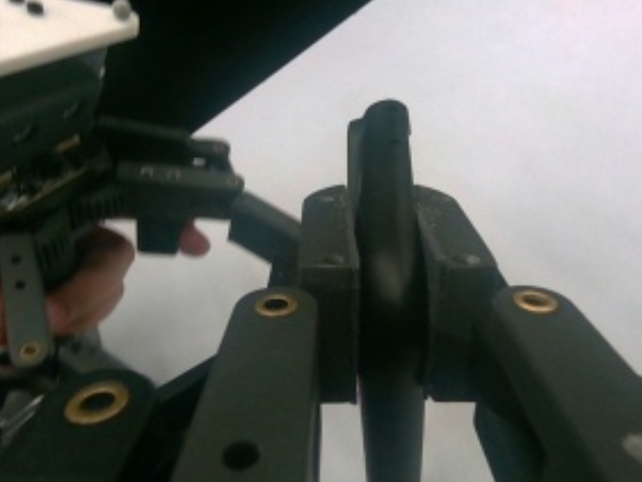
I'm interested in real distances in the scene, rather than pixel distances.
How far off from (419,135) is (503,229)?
0.377 feet

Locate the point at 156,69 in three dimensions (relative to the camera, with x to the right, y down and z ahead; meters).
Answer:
(-0.303, -0.317, 0.927)

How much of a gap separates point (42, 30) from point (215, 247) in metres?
0.26

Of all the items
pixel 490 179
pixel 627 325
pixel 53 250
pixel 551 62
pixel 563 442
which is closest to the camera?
pixel 563 442

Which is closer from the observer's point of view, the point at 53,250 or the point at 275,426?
the point at 275,426

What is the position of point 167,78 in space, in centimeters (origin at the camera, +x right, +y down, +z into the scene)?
(-28.7, -30.6, 94.3)

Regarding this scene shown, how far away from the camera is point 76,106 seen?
16.5 cm

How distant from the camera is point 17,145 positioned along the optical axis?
0.16 metres

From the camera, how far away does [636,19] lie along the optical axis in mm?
348

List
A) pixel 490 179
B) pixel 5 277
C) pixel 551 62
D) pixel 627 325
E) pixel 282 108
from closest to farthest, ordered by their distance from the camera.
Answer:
pixel 5 277 < pixel 627 325 < pixel 490 179 < pixel 551 62 < pixel 282 108

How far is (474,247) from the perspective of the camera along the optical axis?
8.3cm

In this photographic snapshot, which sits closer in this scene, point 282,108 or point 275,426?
point 275,426

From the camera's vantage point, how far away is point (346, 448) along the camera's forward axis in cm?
25.2

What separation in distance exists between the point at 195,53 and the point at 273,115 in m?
0.55

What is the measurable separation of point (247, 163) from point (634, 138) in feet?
0.97

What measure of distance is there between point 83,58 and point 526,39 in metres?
0.34

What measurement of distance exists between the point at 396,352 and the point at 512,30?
15.63 inches

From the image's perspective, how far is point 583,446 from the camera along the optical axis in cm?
4.8

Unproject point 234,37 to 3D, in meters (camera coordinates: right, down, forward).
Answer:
(-0.166, -0.391, 0.957)

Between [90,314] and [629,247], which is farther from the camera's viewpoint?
[629,247]

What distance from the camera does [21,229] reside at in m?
0.16

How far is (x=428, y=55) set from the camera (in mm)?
429

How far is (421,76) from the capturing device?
0.41 m
